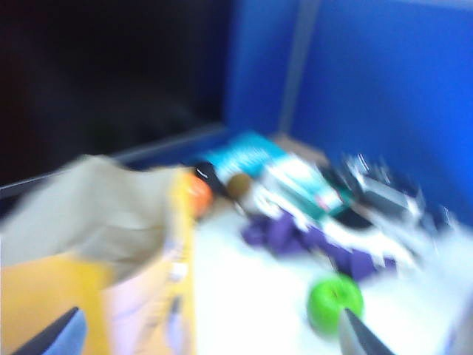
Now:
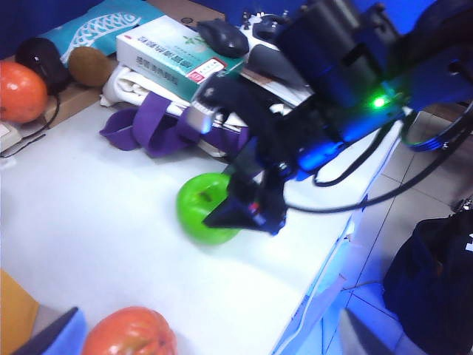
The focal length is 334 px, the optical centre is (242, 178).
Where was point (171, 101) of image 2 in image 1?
[300, 221]
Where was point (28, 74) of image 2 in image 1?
[205, 186]
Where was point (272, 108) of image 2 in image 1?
[376, 235]
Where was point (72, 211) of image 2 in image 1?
[222, 289]
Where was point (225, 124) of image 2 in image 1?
[341, 242]
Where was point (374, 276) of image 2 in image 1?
out of view
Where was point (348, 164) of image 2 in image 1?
[443, 293]
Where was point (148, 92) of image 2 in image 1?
[284, 212]
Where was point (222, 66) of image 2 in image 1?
[340, 199]
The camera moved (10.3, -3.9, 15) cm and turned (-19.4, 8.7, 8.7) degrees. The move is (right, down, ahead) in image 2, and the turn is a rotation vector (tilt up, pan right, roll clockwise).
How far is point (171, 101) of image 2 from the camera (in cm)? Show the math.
Same point in image 1: (300, 221)
Lens distortion: small
Without the rotation = (300, 221) rotated by (19.4, -8.7, -8.7) degrees = (246, 102)
Disparity in x = 246 - 171 = 75 px
Pixels from centre = 246 - 242 = 4 px
Depth = (focal length * move right - pixels from centre * move ahead) / disparity = (334 * 10.3 - 4 * 15) / 75 = (3440.2 - 60) / 75 = 3380.2 / 75 = 45.1 cm
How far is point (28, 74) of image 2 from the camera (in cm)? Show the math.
Same point in image 1: (205, 186)
Lens distortion: small
Without the rotation = (205, 186) rotated by (19.4, -8.7, -8.7) degrees = (142, 78)
Disparity in x = 142 - 28 = 114 px
Pixels from centre = 142 - 242 = -100 px
Depth = (focal length * move right - pixels from centre * move ahead) / disparity = (334 * 10.3 - (-100) * 15) / 114 = (3440.2 - (-1500)) / 114 = 4940.2 / 114 = 43.3 cm
